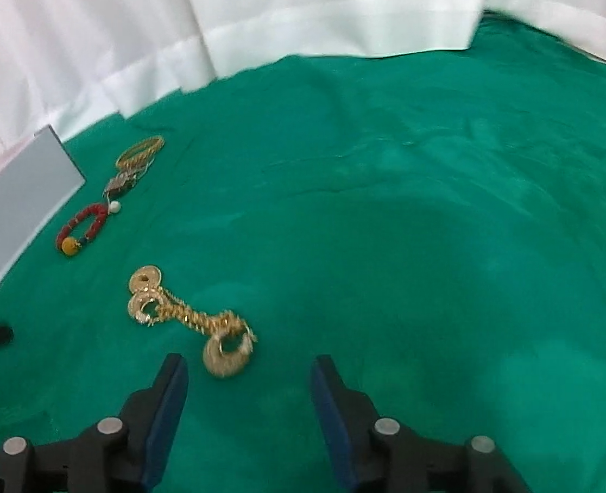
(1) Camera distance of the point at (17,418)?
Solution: around 15.4 centimeters
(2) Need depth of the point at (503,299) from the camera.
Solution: around 15.2 centimeters
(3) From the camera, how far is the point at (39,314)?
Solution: around 22.8 centimeters
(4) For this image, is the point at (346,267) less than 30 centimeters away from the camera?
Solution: yes
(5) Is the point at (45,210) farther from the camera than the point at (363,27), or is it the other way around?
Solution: the point at (363,27)
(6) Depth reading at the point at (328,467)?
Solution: around 11.9 centimeters
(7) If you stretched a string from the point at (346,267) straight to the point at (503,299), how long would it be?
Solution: around 9.2 centimeters
